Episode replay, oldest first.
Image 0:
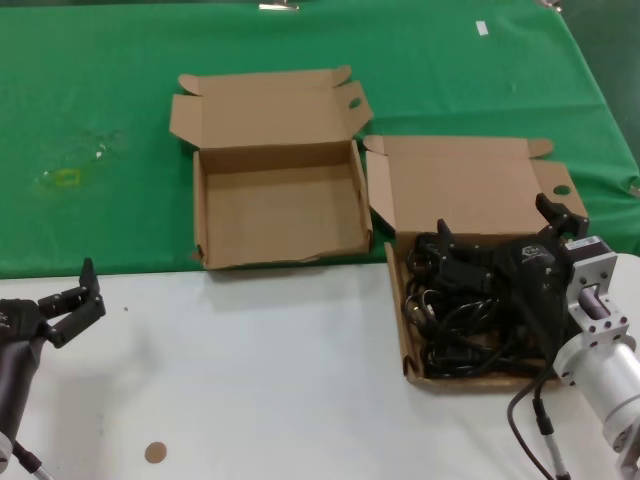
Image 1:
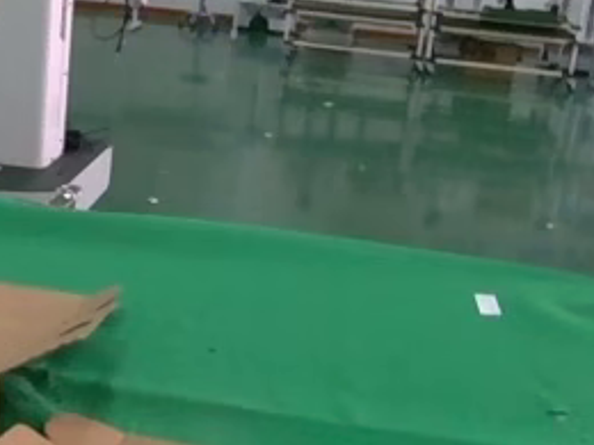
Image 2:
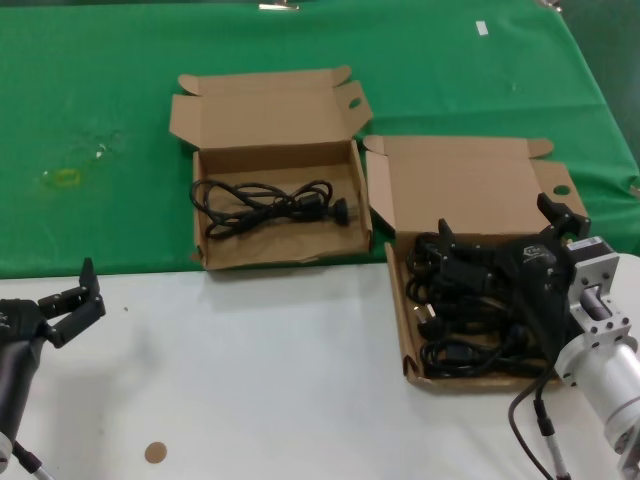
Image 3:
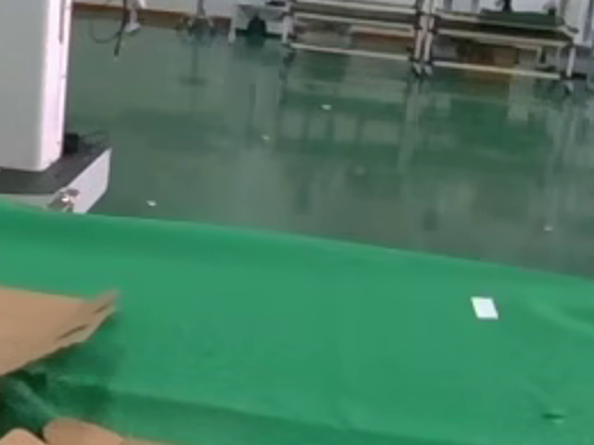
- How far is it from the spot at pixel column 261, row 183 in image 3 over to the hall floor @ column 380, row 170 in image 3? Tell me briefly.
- 0.62 m or so.
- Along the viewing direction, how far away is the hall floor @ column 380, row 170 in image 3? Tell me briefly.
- Depth: 4.00 m.
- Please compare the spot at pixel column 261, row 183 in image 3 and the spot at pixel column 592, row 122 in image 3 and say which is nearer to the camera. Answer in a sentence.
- The spot at pixel column 261, row 183 in image 3 is closer to the camera.
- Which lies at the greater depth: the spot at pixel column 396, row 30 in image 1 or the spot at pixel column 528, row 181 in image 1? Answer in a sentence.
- That would be the spot at pixel column 396, row 30 in image 1.
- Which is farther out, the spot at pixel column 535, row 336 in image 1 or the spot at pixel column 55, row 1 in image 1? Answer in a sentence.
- The spot at pixel column 55, row 1 in image 1 is more distant.
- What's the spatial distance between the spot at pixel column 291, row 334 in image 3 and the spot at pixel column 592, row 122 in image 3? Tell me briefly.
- Straight line: 4.94 m.
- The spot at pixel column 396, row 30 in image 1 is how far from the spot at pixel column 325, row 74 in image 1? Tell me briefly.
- About 0.90 m apart.
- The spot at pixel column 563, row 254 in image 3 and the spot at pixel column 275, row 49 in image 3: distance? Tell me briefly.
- Roughly 3.37 m in a straight line.
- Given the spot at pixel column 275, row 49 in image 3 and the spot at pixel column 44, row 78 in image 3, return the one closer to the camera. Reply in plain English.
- Going with the spot at pixel column 44, row 78 in image 3.
